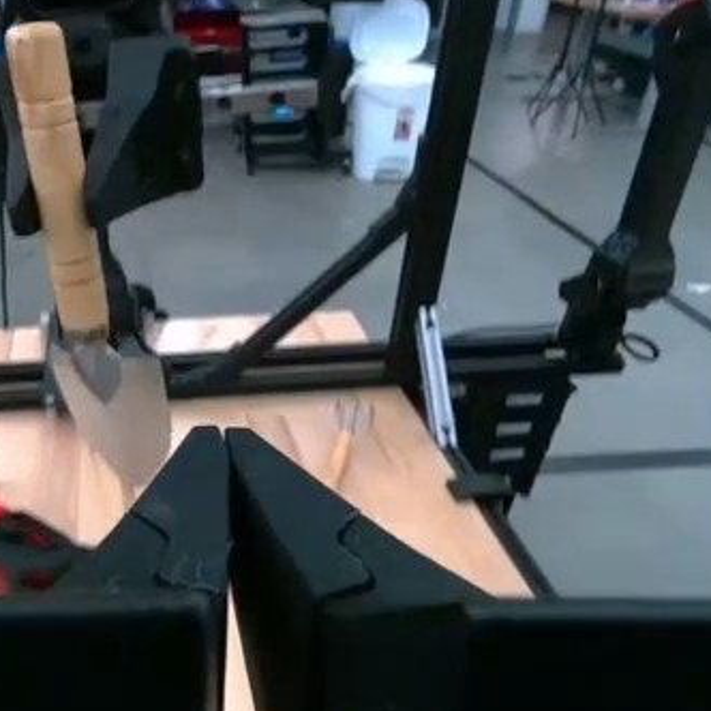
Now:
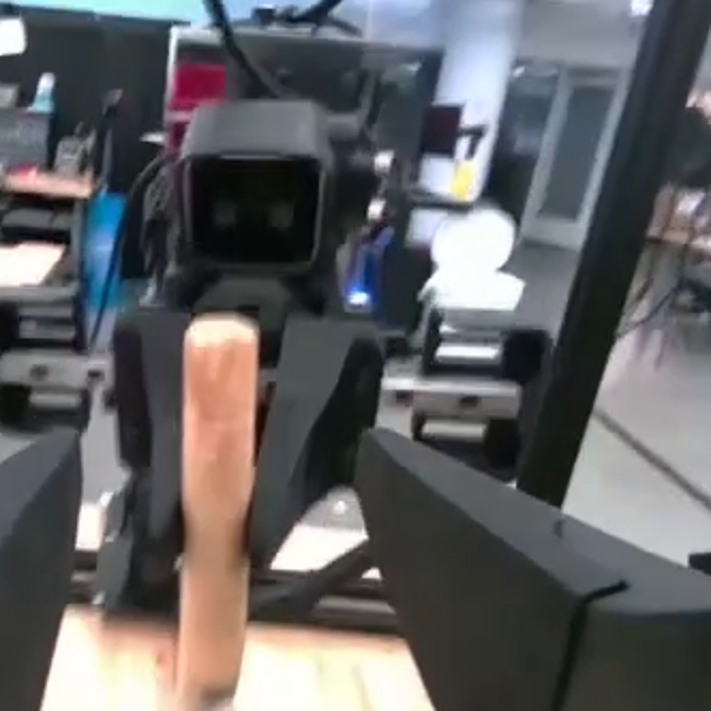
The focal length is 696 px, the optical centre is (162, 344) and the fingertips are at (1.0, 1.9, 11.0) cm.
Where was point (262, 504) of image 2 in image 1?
[93, 186]
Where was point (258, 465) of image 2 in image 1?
[88, 156]
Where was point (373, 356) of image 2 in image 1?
[187, 68]
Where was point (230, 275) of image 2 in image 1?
[61, 17]
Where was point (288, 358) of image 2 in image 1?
[112, 76]
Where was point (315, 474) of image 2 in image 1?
[153, 176]
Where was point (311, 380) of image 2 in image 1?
[133, 89]
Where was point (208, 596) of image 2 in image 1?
[65, 255]
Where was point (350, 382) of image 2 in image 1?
[168, 90]
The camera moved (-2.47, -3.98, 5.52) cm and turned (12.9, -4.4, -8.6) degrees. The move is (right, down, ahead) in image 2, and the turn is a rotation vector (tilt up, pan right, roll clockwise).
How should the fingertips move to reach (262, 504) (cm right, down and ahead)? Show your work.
Match in image 1: (93, 186)
Lens distortion: small
Without the rotation = (93, 186) rotated by (-12.9, 4.4, 8.6) degrees = (160, 341)
Shift in y = 341 - 504 = -163 px
Pixels from centre = 341 - 344 = -3 px
Depth = (focal length * move down - pixels from centre * move ahead) / shift = (696 * (-3.98) - (-3) * 5.52) / (-163) = (-2770.08 - (-16.56)) / (-163) = -2753.52 / (-163) = 16.9 cm
Right of the camera = (x - centre x) * depth / focal length = (262 - 162) * 16.9 / 696 = 2.4 cm
Down from the camera = (y - centre y) * depth / focal length = (504 - 344) * 16.9 / 696 = 3.9 cm
Offset = (right, down, depth) - fingertips = (2.4, 3.9, 16.9) - (1.0, 1.9, 11.0) = (1.4, 2.0, 5.9) cm
Between the fingers? no
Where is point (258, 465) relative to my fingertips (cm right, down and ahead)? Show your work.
Match in image 1: (88, 156)
Lens distortion: small
Without the rotation = (88, 156) rotated by (-12.9, 4.4, 8.6) degrees = (160, 312)
Shift in y = 312 - 465 = -153 px
Pixels from centre = 312 - 344 = -32 px
Depth = (focal length * move down - pixels from centre * move ahead) / shift = (696 * (-3.98) - (-32) * 5.52) / (-153) = (-2770.08 - (-176.64)) / (-153) = -2593.44 / (-153) = 17.0 cm
Right of the camera = (x - centre x) * depth / focal length = (258 - 162) * 17.0 / 696 = 2.3 cm
Down from the camera = (y - centre y) * depth / focal length = (465 - 344) * 17.0 / 696 = 3.0 cm
Offset = (right, down, depth) - fingertips = (2.3, 3.0, 17.0) - (1.0, 1.9, 11.0) = (1.3, 1.1, 6.0) cm
Between the fingers? no
